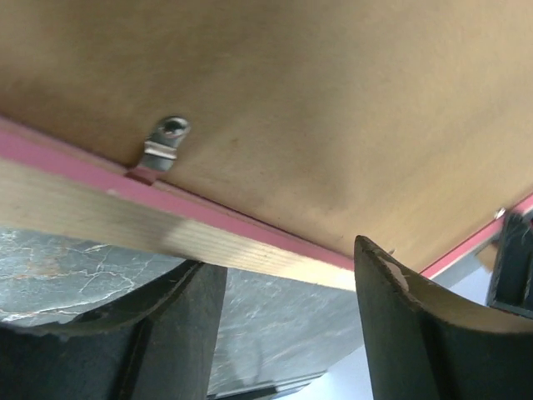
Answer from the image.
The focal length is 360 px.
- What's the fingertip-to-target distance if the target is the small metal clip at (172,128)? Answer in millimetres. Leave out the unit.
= 73
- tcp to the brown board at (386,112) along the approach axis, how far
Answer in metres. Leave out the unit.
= 0.027
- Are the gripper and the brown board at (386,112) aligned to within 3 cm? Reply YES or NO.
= NO.
